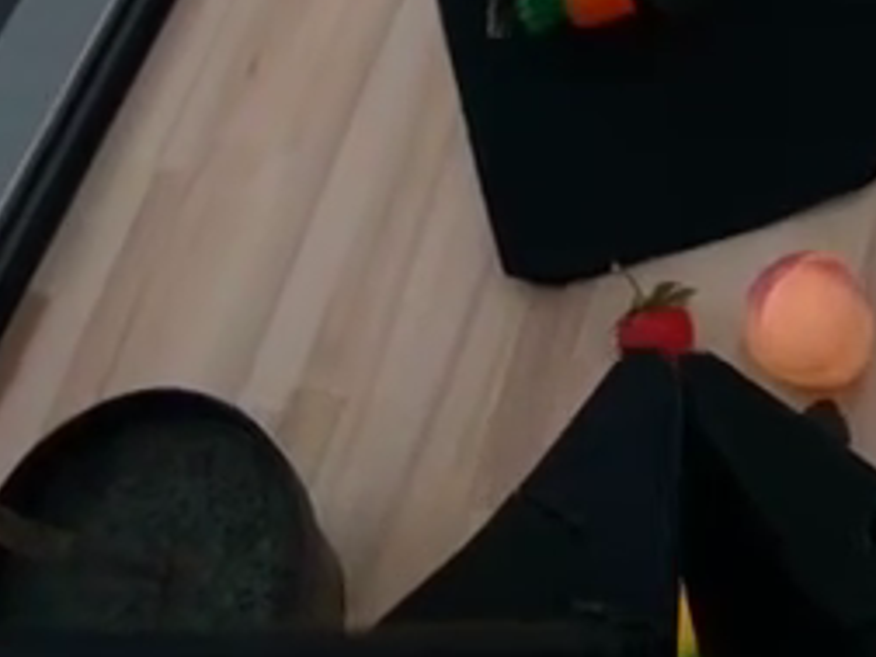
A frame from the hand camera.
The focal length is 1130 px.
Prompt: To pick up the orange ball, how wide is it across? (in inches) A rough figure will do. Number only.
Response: 2

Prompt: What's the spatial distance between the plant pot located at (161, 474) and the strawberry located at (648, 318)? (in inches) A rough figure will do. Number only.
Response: 8

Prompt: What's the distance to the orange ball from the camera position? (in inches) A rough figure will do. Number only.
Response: 17

